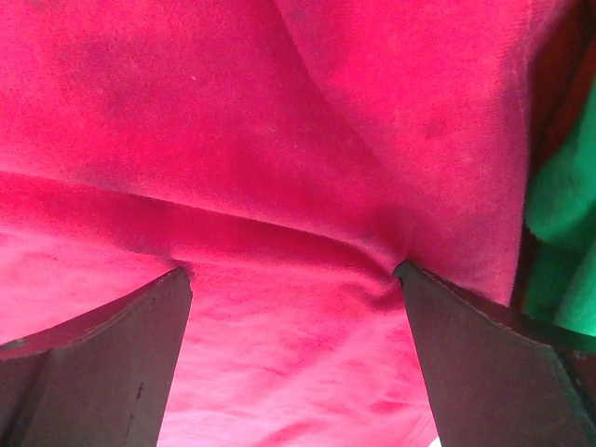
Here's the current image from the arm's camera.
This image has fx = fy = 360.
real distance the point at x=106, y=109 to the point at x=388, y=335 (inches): 5.5
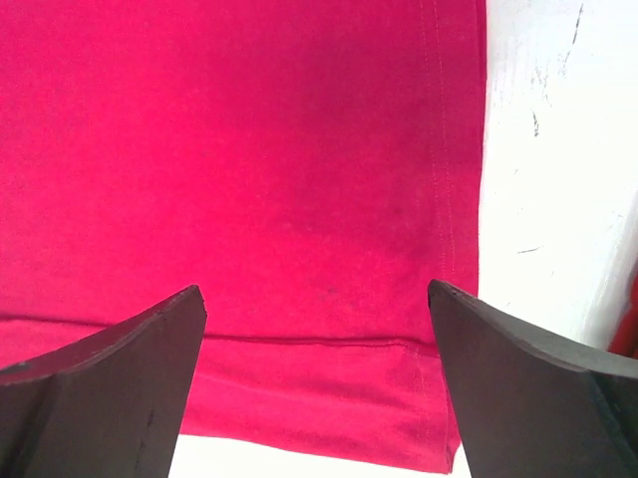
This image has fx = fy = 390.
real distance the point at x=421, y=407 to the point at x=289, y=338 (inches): 4.2
